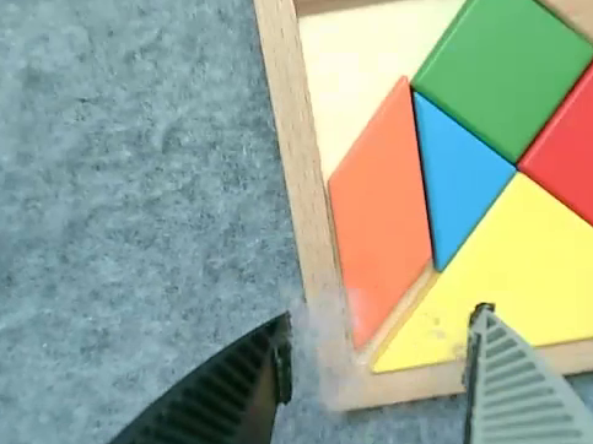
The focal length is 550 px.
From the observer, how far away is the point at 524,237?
0.15 metres

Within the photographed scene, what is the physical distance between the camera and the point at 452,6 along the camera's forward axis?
150 millimetres

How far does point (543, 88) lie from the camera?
0.14 metres

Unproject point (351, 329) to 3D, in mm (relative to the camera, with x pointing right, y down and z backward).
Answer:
(16, 30, -155)

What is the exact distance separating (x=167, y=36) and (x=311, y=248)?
6.9 centimetres

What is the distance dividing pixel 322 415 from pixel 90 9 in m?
0.13

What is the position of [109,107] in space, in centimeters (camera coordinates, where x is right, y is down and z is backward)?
(-5.1, -3.1, -15.6)

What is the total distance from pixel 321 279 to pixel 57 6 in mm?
101

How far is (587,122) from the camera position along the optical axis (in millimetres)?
145

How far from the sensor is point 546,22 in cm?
14.3

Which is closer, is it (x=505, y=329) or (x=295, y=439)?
(x=505, y=329)

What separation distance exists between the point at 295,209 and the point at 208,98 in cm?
3.9

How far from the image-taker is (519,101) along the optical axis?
144 millimetres

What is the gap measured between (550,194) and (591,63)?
3.5 centimetres

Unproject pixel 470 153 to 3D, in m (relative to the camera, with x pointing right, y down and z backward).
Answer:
(0.046, -0.018, -0.146)

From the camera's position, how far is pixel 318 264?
0.501ft

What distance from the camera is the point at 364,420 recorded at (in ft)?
0.54

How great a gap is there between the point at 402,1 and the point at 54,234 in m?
0.12

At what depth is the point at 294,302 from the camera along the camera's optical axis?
6.29 inches

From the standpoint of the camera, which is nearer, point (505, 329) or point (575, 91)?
point (505, 329)
